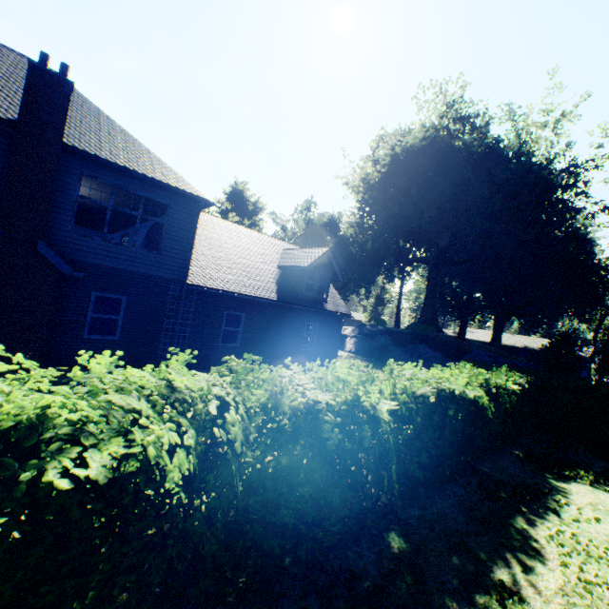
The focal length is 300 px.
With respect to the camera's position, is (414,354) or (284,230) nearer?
(414,354)

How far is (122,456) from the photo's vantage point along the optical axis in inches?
96.6

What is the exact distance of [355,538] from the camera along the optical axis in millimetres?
4539

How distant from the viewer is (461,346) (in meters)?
27.0

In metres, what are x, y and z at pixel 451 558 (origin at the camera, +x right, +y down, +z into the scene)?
(2.21, 3.81, 4.57)

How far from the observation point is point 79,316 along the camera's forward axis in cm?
1020

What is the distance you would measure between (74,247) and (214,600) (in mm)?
10620

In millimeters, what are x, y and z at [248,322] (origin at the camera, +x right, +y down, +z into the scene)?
(-2672, 845, 14617)

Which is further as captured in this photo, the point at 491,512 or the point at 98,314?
the point at 98,314

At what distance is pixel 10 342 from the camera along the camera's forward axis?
28.6 feet

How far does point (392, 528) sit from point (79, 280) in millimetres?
11205

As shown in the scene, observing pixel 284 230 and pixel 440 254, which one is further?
pixel 284 230

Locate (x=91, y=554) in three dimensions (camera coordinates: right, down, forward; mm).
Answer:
(-1810, 2126, 2592)

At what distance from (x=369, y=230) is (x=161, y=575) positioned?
4098cm

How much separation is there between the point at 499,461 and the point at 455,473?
96.2 inches

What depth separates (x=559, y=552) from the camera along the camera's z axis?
5.14m

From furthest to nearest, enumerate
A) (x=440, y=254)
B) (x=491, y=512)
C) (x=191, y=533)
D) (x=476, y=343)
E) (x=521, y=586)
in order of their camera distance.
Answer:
(x=440, y=254) > (x=476, y=343) > (x=491, y=512) > (x=521, y=586) > (x=191, y=533)

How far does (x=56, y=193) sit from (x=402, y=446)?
12064 millimetres

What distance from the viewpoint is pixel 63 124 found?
899 cm

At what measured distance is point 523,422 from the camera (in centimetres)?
1211

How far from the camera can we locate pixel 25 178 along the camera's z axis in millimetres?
8570

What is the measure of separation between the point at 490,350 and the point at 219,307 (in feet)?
81.2

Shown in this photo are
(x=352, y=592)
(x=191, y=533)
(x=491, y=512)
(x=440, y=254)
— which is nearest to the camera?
(x=191, y=533)
